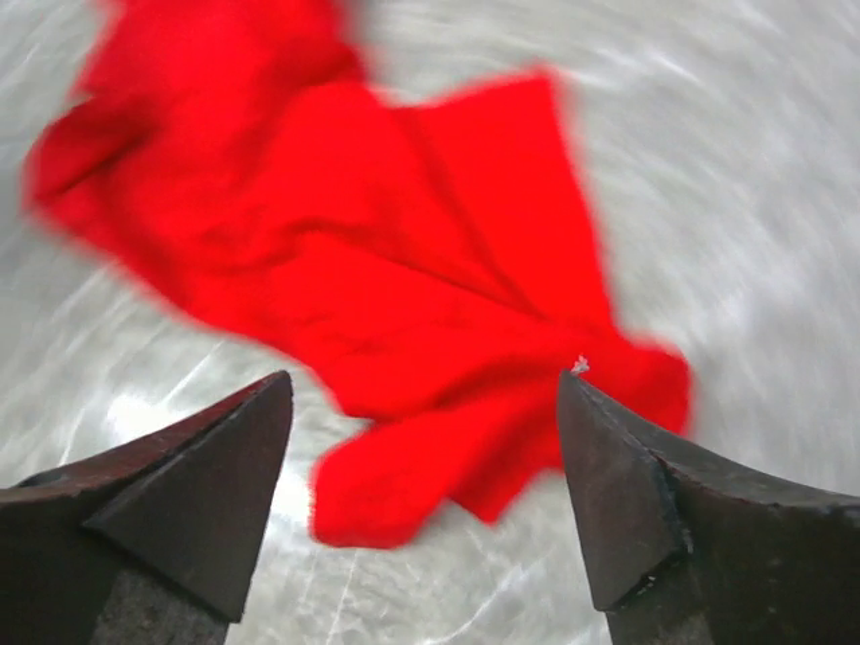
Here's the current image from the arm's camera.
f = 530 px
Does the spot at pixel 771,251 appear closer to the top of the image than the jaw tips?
Yes.
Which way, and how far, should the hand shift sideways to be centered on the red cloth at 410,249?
The left-right offset of the red cloth at 410,249 with respect to the end effector is 1.5 cm left.
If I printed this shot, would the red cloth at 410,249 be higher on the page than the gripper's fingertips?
Yes.
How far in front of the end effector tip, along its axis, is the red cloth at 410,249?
Moving straight along its axis, the tool tip reaches the level of the red cloth at 410,249 after 16.2 cm.
